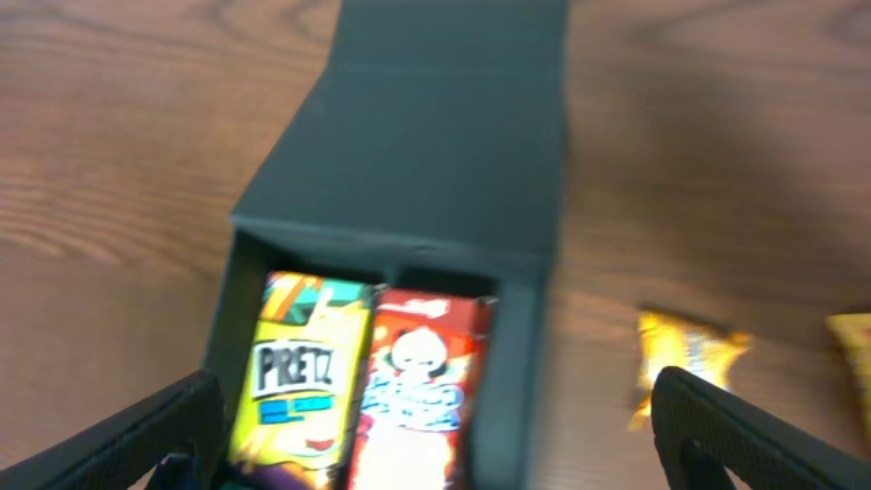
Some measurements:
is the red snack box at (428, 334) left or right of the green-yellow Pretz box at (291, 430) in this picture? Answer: right
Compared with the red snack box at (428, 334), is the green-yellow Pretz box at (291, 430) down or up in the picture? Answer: down
